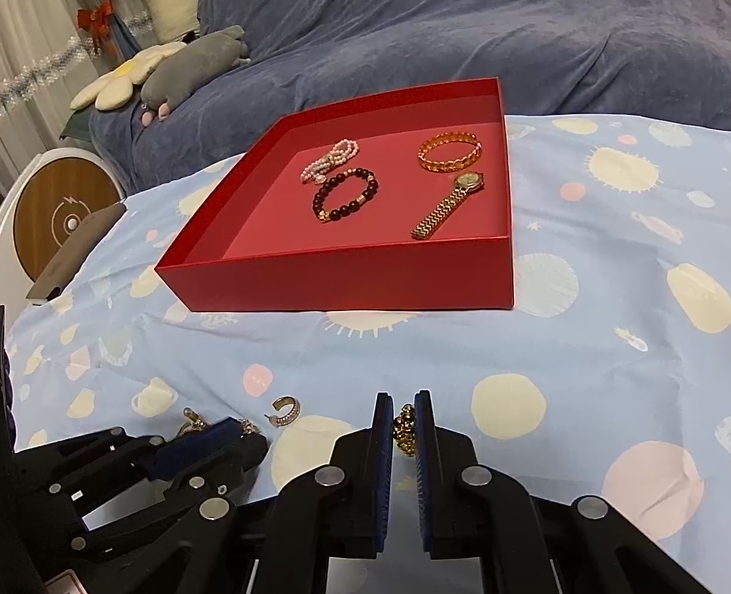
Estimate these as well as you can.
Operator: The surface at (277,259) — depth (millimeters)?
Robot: 201 millimeters
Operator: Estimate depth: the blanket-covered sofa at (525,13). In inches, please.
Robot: 27.0 inches
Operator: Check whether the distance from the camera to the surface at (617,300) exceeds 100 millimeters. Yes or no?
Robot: yes
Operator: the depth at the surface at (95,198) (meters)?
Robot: 1.006 meters
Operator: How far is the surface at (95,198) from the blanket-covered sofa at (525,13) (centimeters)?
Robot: 140.0 centimeters
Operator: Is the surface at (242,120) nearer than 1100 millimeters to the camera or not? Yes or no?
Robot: yes
